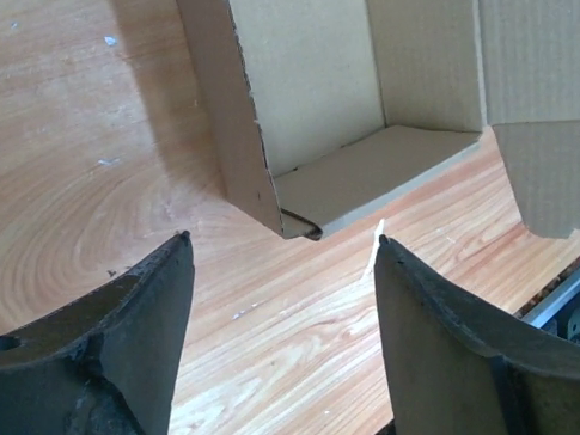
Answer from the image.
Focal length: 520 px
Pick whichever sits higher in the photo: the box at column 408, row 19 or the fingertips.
The box at column 408, row 19
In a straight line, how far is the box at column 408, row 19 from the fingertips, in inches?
Approximately 5.0 in
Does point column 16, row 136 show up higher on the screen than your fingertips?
Yes
